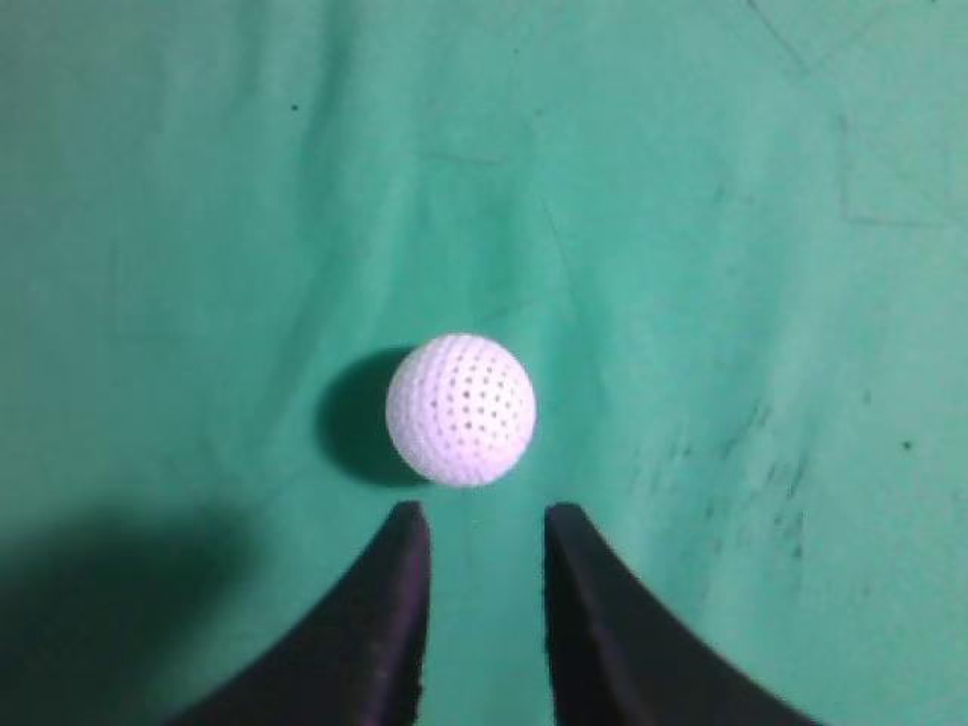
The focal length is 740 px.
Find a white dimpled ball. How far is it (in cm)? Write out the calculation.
Position in the image: (462, 409)
Edge pixels: (461, 335), (461, 486)
Size in the image = 486 - 335 = 151 px
True size ≈ 4.1 cm
Distance from the camera = focal length * true size / size in the image = 740 * 4.1 / 151 = 20.1 cm
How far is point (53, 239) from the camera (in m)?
0.230
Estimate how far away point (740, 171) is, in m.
0.228
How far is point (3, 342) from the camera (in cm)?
22.8
